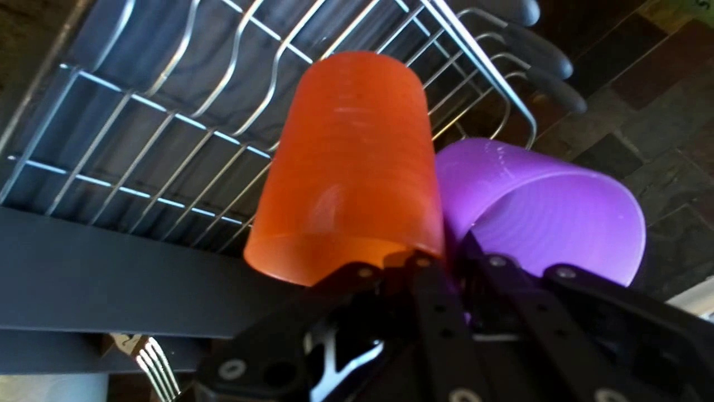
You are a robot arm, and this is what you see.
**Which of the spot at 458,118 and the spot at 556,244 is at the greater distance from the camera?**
The spot at 458,118

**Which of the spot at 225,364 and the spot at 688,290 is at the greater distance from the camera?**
The spot at 688,290

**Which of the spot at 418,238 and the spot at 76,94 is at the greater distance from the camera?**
The spot at 76,94

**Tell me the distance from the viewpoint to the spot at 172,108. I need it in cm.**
30.3 cm

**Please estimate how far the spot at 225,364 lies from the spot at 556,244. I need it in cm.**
18.2 cm

